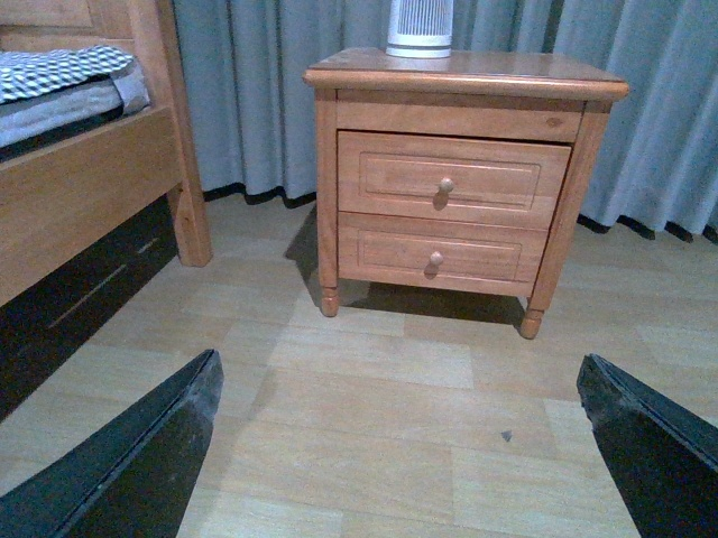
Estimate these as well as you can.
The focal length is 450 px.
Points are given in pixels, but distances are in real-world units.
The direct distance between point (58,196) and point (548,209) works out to 74.9 centimetres.
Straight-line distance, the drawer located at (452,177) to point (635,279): 66.3 centimetres.
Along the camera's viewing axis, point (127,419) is 7.6 centimetres out.
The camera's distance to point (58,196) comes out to 63.4 centimetres.
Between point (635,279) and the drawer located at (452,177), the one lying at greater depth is point (635,279).
